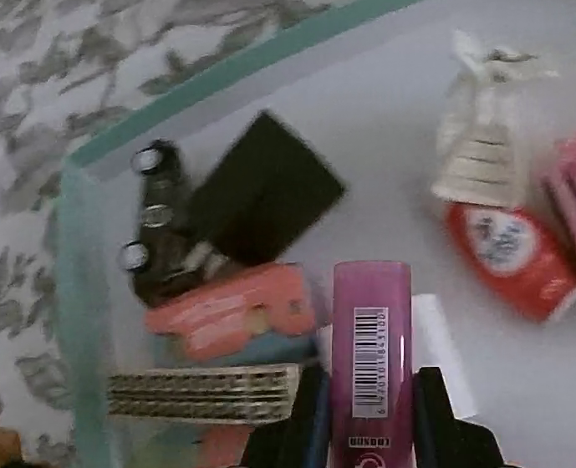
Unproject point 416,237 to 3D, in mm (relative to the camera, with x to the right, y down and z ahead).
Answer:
(48, 1, 190)

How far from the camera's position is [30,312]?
0.270m

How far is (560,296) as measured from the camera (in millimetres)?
142

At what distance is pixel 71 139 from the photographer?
304 millimetres

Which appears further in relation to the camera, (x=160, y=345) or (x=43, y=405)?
(x=43, y=405)

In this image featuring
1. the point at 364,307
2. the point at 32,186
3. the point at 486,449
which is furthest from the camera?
the point at 32,186

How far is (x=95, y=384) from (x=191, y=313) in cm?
6.4

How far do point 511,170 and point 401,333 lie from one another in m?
0.070

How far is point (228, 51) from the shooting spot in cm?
27.0

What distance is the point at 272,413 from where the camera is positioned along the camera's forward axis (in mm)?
151

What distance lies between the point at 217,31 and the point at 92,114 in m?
0.094

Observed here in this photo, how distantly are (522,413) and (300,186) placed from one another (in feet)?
0.365

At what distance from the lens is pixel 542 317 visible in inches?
5.76

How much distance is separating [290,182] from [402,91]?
0.244ft

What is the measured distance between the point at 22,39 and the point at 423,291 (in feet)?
1.360

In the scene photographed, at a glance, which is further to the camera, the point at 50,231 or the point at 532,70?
the point at 50,231

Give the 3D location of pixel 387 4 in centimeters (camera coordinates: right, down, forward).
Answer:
(4.2, -10.3, 21.1)

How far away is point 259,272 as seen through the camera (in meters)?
0.186

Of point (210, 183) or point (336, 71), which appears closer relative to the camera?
point (210, 183)

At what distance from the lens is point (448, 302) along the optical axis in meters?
0.176

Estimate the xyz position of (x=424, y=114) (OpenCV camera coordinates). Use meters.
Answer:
(0.056, -0.051, 0.207)

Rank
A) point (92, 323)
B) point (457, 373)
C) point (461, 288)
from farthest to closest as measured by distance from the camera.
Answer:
1. point (92, 323)
2. point (461, 288)
3. point (457, 373)

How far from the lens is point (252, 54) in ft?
0.735
